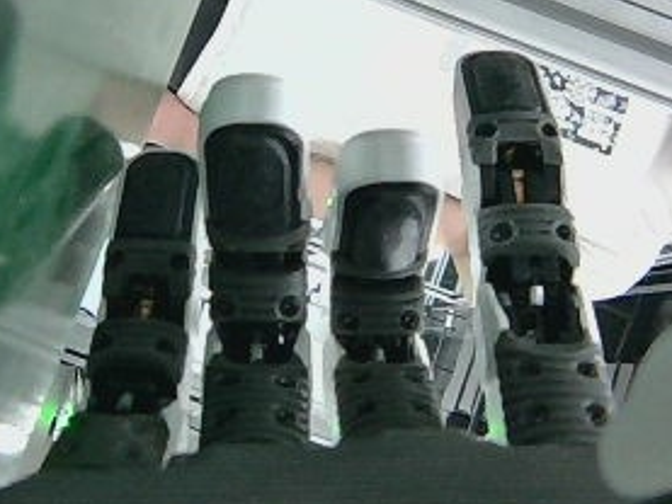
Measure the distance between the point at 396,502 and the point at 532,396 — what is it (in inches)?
3.23

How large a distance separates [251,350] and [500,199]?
5.1 cm

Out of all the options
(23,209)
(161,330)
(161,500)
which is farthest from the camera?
(161,330)

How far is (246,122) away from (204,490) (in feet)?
0.33

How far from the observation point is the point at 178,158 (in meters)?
0.20

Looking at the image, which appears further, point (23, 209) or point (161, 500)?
point (23, 209)

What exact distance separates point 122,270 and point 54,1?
0.07 m

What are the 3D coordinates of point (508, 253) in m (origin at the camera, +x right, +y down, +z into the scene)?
(0.029, 0.000, 0.194)

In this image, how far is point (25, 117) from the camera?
0.416ft

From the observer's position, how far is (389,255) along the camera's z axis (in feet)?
0.68

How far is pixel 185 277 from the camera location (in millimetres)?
186

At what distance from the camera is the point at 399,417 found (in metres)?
0.20

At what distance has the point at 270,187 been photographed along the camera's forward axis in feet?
0.64

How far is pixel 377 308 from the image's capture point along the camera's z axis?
208 mm

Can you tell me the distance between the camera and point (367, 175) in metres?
0.21

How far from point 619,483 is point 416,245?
0.13 meters

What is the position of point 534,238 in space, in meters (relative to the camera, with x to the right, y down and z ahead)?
(0.034, -0.002, 0.194)

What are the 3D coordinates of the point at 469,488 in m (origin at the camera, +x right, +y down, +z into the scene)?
(0.012, 0.021, 0.104)

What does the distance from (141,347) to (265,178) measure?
37 mm

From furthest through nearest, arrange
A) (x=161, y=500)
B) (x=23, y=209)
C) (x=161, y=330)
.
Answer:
(x=161, y=330), (x=23, y=209), (x=161, y=500)

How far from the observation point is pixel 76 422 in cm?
17.8
